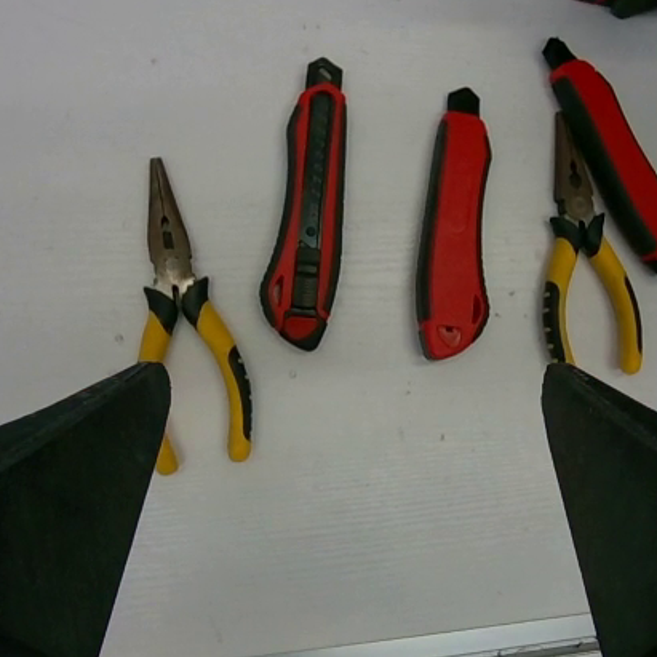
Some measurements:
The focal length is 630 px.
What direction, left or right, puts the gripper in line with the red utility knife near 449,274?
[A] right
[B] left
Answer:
[A] right
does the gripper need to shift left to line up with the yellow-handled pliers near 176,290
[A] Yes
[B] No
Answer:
[A] Yes
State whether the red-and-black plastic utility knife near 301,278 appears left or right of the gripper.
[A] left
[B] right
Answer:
[A] left
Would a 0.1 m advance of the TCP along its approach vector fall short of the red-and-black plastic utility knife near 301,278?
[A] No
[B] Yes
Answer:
[B] Yes
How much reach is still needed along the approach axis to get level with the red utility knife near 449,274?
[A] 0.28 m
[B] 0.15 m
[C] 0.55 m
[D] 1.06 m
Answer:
[B] 0.15 m
